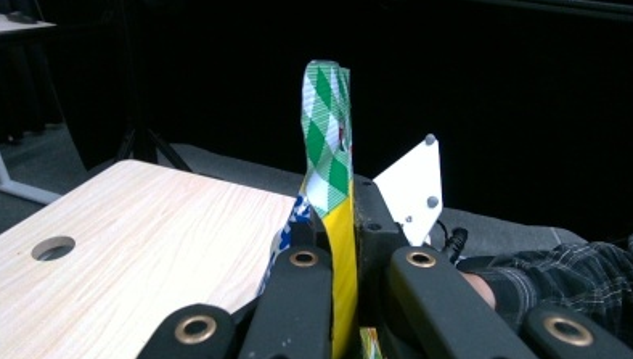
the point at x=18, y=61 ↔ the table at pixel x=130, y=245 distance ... 220cm.
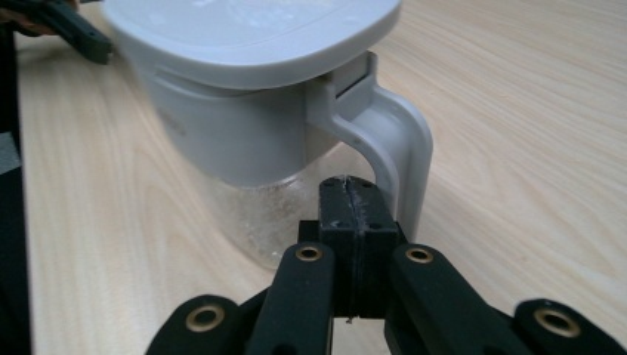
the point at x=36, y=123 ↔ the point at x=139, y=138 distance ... 9cm.
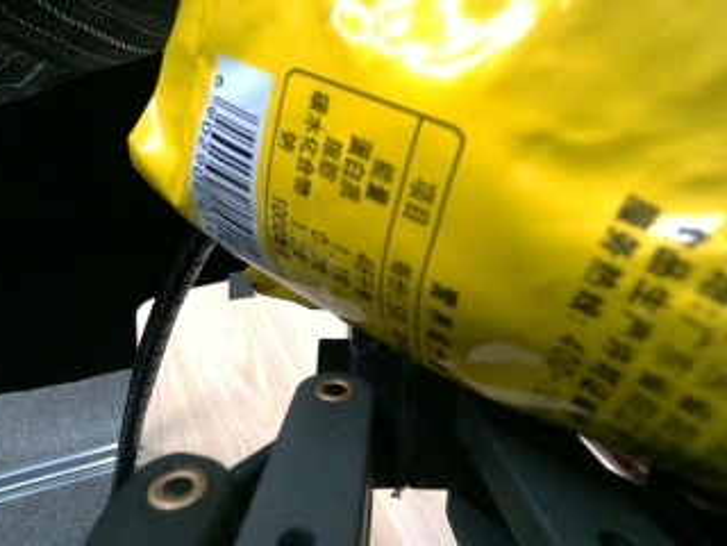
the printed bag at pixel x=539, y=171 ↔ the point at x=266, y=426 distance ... 26cm.
